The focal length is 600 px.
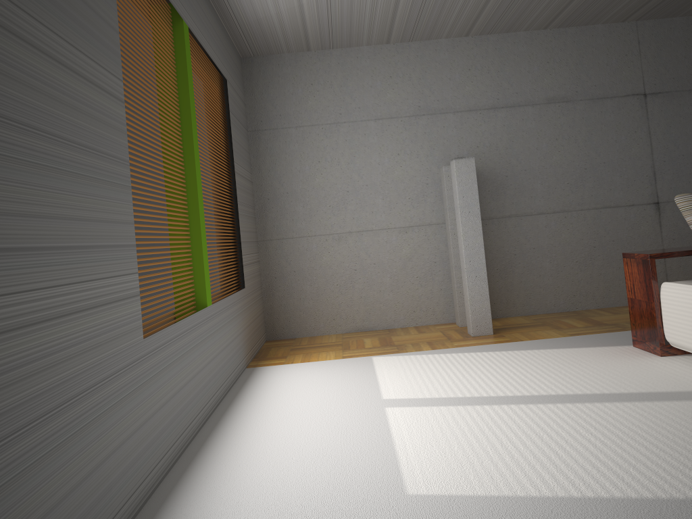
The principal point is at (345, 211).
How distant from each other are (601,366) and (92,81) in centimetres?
357

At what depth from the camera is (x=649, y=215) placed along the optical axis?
6.60m

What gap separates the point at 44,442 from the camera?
68.8 inches

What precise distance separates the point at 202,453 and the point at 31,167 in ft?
6.11

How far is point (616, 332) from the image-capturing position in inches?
203

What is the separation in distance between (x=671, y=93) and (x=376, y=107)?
3293 millimetres

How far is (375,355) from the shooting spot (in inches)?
202

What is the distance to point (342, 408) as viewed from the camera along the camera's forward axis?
11.9ft

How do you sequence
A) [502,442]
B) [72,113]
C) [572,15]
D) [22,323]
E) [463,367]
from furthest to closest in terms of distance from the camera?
[572,15], [463,367], [502,442], [72,113], [22,323]

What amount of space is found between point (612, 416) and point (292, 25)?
4.41 meters

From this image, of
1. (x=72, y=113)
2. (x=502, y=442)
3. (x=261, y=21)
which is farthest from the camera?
(x=261, y=21)

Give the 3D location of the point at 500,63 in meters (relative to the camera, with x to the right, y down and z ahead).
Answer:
(1.72, -1.66, 6.67)

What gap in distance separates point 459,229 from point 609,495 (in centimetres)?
361

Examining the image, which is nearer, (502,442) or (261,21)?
(502,442)

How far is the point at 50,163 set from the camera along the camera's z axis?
1.95 metres

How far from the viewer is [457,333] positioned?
230 inches

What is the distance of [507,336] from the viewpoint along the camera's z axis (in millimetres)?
5421

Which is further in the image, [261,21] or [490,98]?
[490,98]

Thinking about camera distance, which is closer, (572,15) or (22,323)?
(22,323)

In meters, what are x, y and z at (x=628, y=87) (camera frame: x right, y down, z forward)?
(3.16, -1.39, 6.67)

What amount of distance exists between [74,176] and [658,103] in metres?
6.45

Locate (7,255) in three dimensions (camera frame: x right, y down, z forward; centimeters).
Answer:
(-94, 12, 165)

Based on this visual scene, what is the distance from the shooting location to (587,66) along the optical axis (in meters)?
6.67
